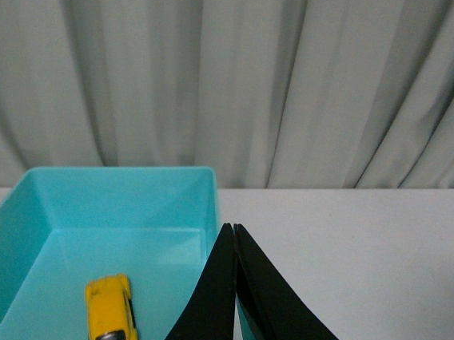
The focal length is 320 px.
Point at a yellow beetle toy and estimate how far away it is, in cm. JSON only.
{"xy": [111, 322], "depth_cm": 29.7}
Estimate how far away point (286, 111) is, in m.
0.458
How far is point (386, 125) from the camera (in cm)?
48.6
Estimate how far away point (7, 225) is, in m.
0.359
